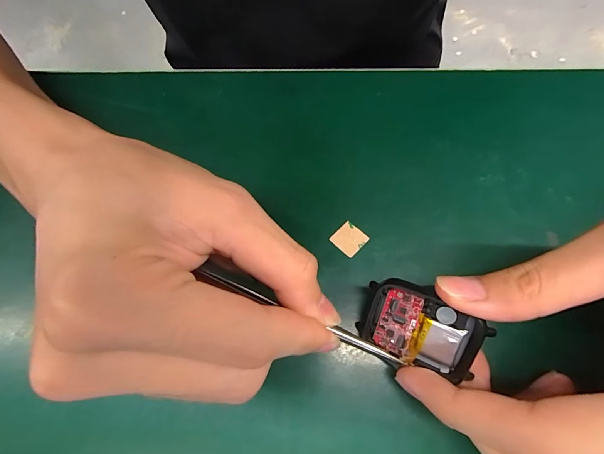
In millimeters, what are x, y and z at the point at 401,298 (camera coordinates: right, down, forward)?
(42, 31, 132)

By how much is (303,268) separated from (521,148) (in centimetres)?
15.5

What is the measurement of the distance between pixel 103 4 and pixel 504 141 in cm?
162.5

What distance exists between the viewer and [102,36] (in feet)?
4.01

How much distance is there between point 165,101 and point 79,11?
4.925ft

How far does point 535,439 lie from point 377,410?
0.06 metres

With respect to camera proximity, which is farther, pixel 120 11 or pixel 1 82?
pixel 120 11

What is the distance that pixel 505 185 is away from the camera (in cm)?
17.3

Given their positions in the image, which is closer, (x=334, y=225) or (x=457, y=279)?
(x=457, y=279)

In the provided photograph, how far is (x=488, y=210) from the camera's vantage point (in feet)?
0.56

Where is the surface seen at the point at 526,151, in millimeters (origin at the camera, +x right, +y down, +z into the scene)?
(129, -43, 182)

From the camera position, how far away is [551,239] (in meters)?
0.16

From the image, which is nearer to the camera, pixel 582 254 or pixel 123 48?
pixel 582 254

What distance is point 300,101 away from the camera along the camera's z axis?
197 millimetres

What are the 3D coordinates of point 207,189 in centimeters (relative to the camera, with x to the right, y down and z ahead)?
(-3.5, -1.4, 11.2)

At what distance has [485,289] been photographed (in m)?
0.12

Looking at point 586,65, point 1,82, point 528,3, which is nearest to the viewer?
point 1,82

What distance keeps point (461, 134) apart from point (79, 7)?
1642 mm

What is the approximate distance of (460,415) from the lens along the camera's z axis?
10.5cm

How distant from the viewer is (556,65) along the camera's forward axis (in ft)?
3.86

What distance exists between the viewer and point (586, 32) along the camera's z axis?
3.891ft

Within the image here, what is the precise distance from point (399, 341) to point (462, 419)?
3.6 cm

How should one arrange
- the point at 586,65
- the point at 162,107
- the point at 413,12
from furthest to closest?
the point at 586,65
the point at 413,12
the point at 162,107
